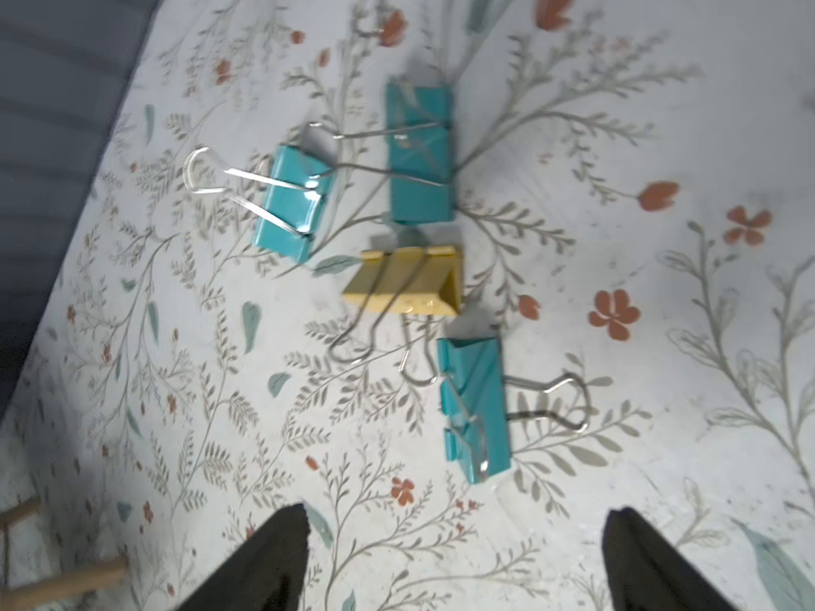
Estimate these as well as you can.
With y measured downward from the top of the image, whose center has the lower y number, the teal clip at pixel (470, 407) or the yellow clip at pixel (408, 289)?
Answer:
the yellow clip
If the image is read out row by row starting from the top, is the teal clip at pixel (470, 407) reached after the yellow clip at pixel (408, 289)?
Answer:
yes
